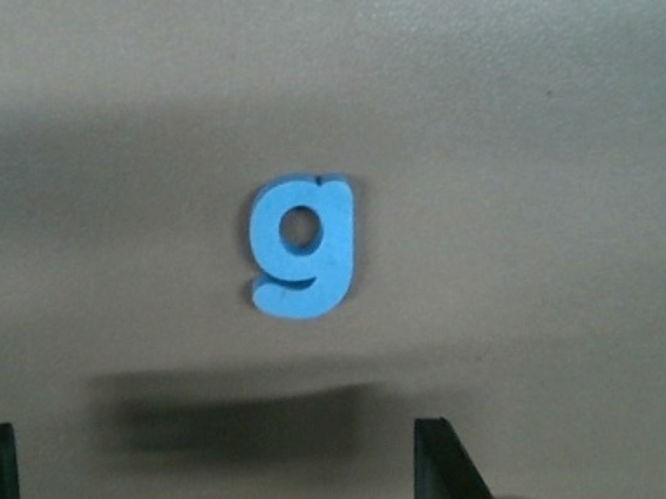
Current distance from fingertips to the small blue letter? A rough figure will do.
About 4 cm.
